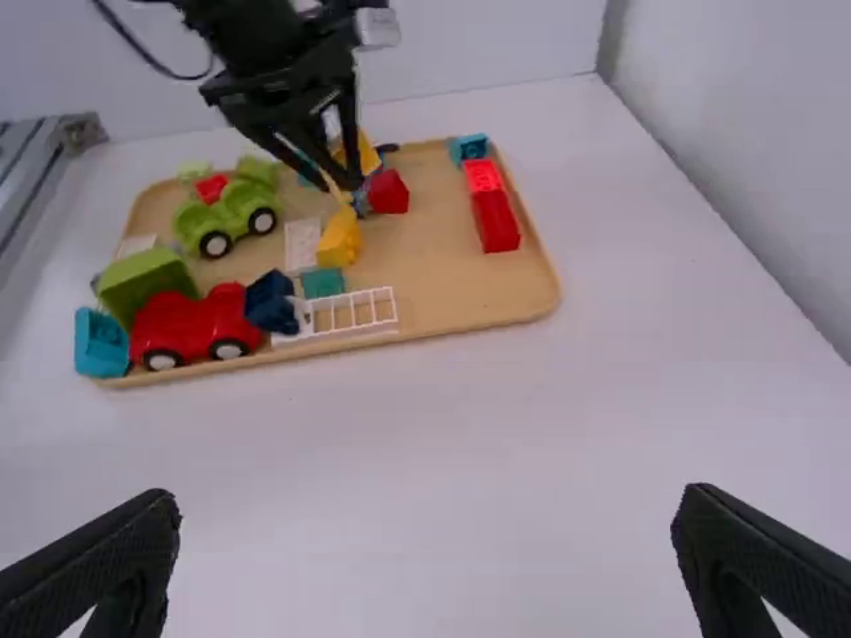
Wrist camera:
How far does the TCP still need to travel forward to reach the level of the paler yellow block at column 338, row 249?
(A) 1465 mm
(B) 349 mm
(C) 563 mm
(D) 909 mm
-> (B)
Tell me the along-axis distance from the gripper's tips to the red car.
(A) 269 mm
(B) 135 mm
(C) 96 mm
(D) 191 mm
-> (A)
Along the approach direction, how far must the gripper still advance to reach the wooden tray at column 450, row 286?
(A) 338 mm
(B) 1107 mm
(C) 612 mm
-> (A)
How much left-right adjustment before the fingers are lined up with the paler yellow block at column 338, row 249?
(A) 76 mm right
(B) 76 mm left
-> (B)
How far is the red car laterally from where the fingertips are?
(A) 183 mm right
(B) 183 mm left
-> (B)
How far sideways must you move the gripper to be aligned with the wooden tray?
-> 17 mm right.
